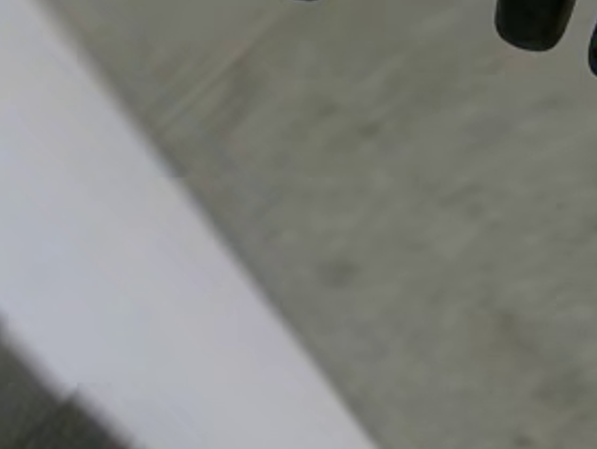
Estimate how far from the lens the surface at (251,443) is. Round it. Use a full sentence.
Measured from the camera, the surface at (251,443) is 62 cm away.
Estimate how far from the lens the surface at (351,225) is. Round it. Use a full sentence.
Measured from the camera, the surface at (351,225) is 72 cm away.
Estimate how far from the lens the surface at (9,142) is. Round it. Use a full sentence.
Measured from the camera, the surface at (9,142) is 63 cm away.
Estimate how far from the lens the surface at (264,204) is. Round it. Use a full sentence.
Measured from the camera, the surface at (264,204) is 75 cm away.
